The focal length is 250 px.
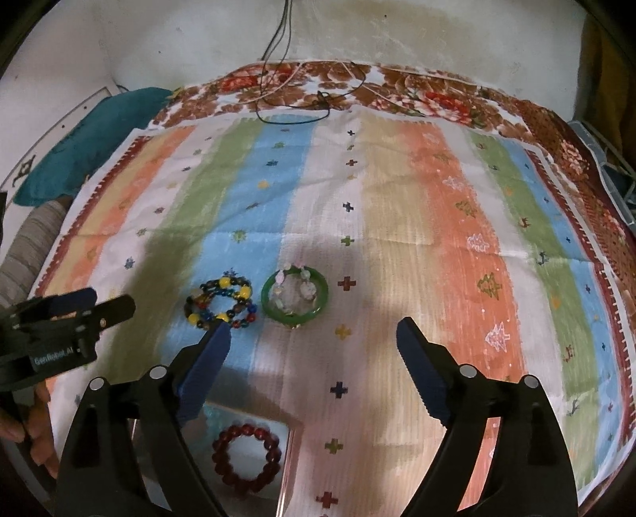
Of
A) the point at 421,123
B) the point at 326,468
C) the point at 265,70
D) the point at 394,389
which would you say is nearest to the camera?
the point at 326,468

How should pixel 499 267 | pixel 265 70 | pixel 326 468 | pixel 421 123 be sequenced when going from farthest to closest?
pixel 265 70, pixel 421 123, pixel 499 267, pixel 326 468

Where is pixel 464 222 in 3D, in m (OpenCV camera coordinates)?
(0.215, -0.054, 0.310)

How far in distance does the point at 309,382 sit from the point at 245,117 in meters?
0.616

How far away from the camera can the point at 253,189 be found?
1.213ft

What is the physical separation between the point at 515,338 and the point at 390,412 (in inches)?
7.10

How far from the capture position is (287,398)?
20.1 centimetres

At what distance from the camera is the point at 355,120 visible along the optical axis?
0.474 metres

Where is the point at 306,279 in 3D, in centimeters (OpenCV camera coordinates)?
(-1.2, 2.2, 26.9)

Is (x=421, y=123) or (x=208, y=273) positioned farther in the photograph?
(x=421, y=123)

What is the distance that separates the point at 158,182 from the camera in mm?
411

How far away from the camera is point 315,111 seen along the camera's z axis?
1.763 feet

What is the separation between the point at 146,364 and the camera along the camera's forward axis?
8.35 inches

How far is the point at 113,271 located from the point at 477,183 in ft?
2.127

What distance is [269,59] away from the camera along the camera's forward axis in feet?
2.107

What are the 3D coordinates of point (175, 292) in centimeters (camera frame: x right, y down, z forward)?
(-18.0, 4.1, 27.1)

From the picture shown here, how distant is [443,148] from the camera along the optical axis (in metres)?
0.432

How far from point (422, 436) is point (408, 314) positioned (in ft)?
0.425

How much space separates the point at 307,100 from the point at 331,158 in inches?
12.51

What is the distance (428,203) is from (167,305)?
0.386 metres

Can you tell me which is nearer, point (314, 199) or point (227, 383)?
point (227, 383)

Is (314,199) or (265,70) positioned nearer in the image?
(314,199)

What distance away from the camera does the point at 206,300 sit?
0.264 m
